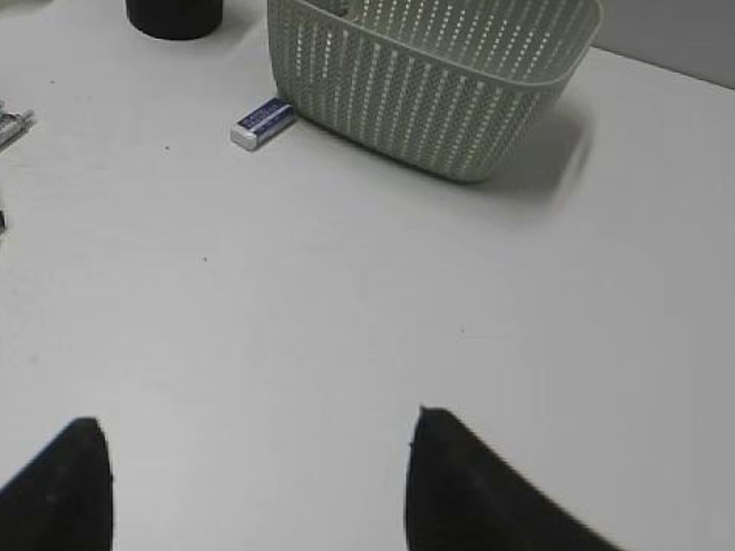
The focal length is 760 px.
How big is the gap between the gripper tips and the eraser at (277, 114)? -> 17.2 in
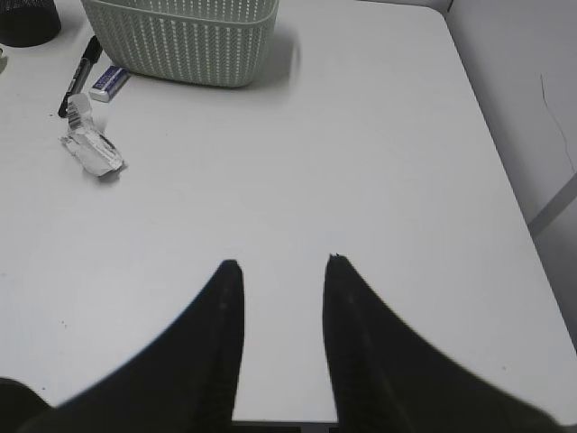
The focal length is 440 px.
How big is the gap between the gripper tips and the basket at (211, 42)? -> 15.5 in
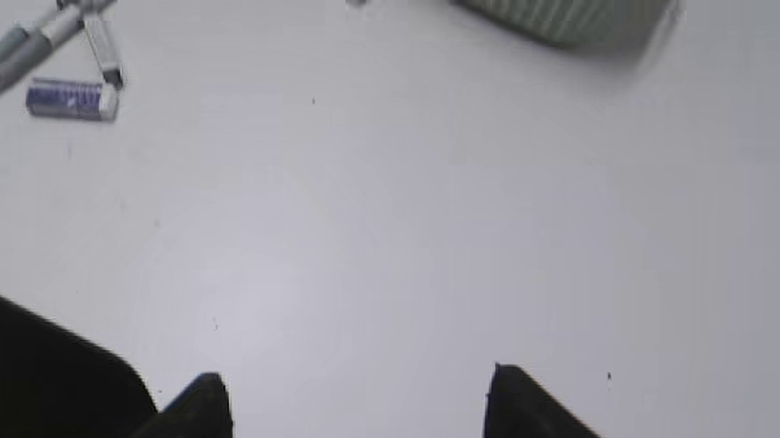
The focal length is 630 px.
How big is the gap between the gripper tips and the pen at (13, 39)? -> 15.5 in
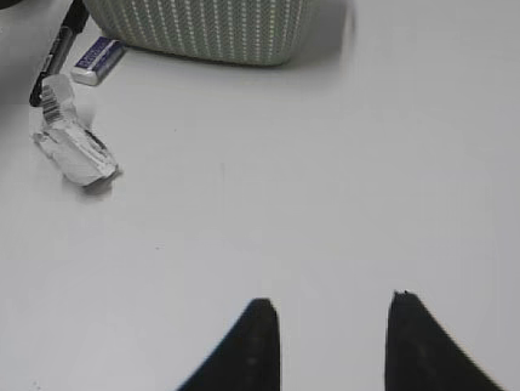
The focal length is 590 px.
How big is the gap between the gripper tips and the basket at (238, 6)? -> 15.4 in
